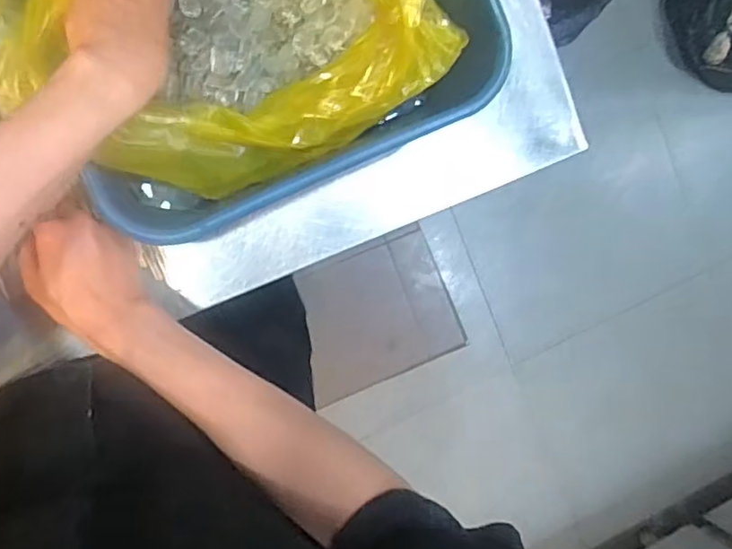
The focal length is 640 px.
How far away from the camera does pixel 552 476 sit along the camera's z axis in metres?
1.643

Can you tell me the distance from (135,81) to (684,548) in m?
1.678

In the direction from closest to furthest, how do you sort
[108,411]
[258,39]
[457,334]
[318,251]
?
[108,411] < [258,39] < [318,251] < [457,334]

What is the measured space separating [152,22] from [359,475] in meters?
0.346

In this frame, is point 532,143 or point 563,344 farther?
point 563,344

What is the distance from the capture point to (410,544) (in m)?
0.388

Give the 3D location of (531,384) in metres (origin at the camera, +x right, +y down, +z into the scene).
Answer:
(0.400, 0.264, 1.624)

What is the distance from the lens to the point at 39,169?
0.355 metres

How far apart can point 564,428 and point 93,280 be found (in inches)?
55.32

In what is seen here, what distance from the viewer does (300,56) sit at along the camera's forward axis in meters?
0.558

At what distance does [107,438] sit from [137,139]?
212mm

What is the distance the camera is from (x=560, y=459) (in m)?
1.635

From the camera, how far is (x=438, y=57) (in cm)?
45.0

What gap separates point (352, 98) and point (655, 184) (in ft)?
4.670

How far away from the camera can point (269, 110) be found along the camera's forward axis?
0.524m

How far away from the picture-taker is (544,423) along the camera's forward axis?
5.355 ft

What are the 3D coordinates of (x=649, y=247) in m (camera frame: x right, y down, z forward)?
(0.715, -0.076, 1.684)

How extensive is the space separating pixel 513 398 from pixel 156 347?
1.283 meters

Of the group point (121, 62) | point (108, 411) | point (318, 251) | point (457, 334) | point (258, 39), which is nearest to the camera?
point (121, 62)

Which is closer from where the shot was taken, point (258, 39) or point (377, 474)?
point (377, 474)

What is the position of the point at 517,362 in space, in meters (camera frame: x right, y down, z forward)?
(0.362, 0.210, 1.607)

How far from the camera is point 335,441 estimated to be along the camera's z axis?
0.440m

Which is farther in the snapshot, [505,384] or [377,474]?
[505,384]
